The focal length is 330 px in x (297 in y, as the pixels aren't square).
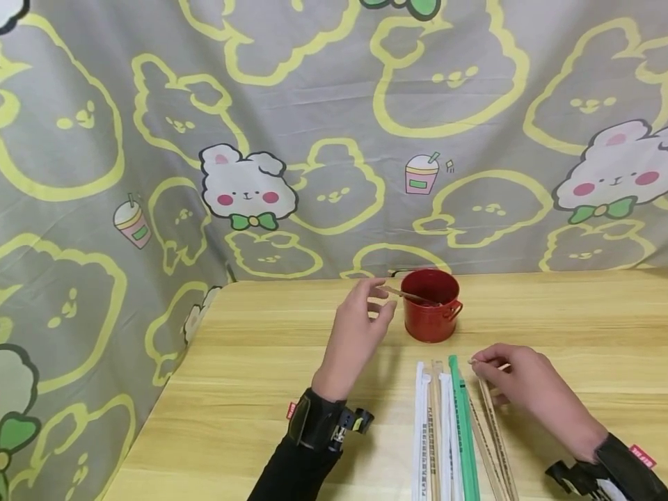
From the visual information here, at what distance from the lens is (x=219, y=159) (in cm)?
56.7

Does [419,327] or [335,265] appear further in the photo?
[335,265]

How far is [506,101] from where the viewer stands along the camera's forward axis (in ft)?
1.402

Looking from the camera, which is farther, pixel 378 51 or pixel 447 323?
pixel 447 323

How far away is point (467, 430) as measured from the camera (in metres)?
0.443

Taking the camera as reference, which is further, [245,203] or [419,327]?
[245,203]

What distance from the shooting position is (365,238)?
2.133ft

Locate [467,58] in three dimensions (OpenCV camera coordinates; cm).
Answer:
(17.5, -28.0, 41.7)

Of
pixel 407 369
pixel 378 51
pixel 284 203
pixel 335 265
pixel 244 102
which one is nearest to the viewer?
pixel 378 51

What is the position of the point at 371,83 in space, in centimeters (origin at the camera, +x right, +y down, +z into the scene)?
(5.4, -26.6, 46.5)

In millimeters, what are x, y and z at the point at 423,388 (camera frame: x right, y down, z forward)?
(139, 238, 500)

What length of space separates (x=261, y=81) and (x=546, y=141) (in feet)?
1.385

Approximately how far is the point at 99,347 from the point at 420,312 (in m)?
0.476

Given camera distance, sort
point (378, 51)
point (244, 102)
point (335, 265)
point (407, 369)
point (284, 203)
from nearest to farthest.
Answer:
point (378, 51)
point (244, 102)
point (407, 369)
point (284, 203)
point (335, 265)

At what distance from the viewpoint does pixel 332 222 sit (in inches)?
24.40

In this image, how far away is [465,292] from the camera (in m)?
0.630

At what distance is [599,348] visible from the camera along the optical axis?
489mm

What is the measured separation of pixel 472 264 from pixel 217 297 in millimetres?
562

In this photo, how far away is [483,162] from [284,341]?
1.646 ft

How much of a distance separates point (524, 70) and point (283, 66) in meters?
0.314

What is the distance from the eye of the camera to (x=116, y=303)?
51.4 cm

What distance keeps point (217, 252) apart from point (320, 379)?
1.539ft

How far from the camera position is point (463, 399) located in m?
0.475
